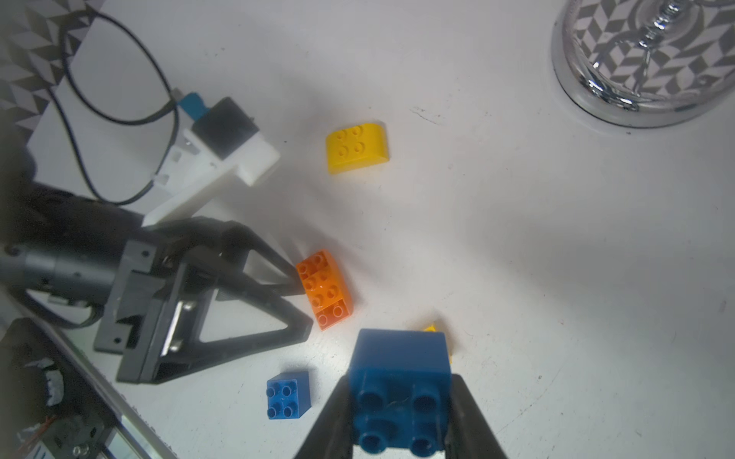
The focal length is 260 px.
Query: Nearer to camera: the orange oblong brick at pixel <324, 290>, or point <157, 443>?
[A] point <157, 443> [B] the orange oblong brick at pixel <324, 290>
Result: B
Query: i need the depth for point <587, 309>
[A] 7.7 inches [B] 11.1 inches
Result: A
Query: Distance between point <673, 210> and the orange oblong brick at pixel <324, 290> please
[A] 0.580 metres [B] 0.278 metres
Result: B
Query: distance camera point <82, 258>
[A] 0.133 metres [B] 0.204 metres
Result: A
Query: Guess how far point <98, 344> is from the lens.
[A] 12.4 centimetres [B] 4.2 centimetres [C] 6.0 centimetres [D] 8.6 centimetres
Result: A
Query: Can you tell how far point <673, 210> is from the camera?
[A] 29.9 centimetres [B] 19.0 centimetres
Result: B
